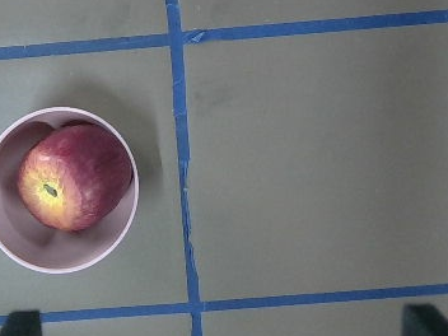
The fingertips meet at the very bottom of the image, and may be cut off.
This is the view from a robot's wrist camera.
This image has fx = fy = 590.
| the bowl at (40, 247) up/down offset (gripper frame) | 9 centimeters down. |
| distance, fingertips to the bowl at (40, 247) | 34 centimeters. |
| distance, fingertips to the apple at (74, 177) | 28 centimeters. |
